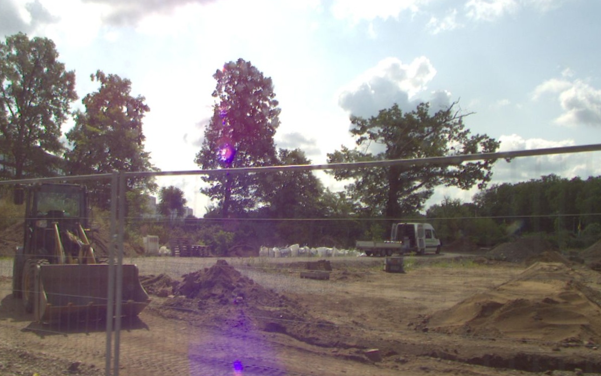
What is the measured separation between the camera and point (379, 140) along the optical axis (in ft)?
211

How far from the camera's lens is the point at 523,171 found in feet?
9.40

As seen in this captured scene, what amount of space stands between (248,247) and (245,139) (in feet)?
93.0

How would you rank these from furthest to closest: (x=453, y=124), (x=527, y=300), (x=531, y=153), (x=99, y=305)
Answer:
(x=453, y=124) > (x=527, y=300) > (x=99, y=305) > (x=531, y=153)

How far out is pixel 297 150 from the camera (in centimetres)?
6007

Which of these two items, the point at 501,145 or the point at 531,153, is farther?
the point at 501,145

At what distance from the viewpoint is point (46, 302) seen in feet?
26.0

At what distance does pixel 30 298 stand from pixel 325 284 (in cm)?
1376

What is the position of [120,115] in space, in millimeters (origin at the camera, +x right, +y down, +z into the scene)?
(-21676, -8538, 62282)

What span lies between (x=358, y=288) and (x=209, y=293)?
9.56 m

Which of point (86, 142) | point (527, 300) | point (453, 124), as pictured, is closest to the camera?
point (527, 300)

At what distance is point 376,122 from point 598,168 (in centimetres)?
7197

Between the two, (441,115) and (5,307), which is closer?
(5,307)

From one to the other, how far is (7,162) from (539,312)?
6777 cm

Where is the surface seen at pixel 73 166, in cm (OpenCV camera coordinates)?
(-2976, -277, 6643)

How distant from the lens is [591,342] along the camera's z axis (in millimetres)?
10796

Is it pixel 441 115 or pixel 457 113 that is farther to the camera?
pixel 441 115

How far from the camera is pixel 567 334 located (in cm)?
1107

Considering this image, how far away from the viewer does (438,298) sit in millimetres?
19257

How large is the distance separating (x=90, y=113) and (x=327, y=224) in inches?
1401

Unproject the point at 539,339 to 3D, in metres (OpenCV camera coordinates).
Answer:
(4.58, 2.84, 10.82)

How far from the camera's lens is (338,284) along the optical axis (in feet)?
72.0

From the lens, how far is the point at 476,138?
6436 centimetres
